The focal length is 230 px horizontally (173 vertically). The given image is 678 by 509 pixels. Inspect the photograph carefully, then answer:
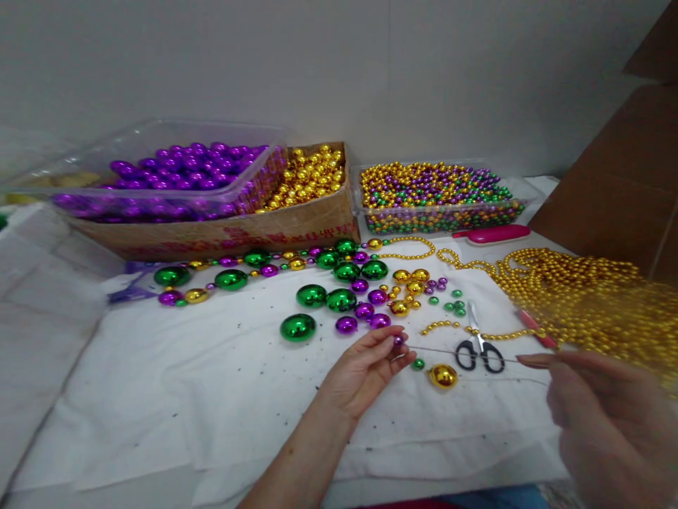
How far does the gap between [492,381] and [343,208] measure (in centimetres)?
45.3

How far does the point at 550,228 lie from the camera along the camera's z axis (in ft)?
1.558

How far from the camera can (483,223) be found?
543 millimetres

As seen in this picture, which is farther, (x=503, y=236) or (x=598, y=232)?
(x=503, y=236)

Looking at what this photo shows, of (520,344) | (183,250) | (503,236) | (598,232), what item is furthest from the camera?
(183,250)

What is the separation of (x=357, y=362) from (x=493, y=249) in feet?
1.492

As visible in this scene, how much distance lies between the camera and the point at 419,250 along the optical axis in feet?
1.738

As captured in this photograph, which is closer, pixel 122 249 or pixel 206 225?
pixel 206 225

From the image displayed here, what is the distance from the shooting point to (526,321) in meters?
0.340

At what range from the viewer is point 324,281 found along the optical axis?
498 mm

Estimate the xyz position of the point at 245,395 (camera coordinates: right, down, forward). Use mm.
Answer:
(-131, 267, 349)

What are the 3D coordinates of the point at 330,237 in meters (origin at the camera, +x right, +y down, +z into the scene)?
(-0.018, -0.053, 0.531)

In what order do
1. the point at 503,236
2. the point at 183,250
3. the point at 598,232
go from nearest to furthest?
the point at 598,232 < the point at 503,236 < the point at 183,250

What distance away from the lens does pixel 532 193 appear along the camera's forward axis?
1.576ft

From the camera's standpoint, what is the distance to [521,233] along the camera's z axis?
1.673 ft

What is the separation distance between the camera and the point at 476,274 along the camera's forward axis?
425 mm

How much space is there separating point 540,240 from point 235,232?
682 millimetres

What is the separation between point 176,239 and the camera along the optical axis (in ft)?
1.665

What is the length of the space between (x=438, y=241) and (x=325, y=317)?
1.201 ft

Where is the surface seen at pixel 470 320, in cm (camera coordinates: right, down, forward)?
(23.0, 15.4, 36.8)

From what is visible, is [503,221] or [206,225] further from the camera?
[503,221]

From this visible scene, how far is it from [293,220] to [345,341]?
0.308 metres

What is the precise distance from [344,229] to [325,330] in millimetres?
277
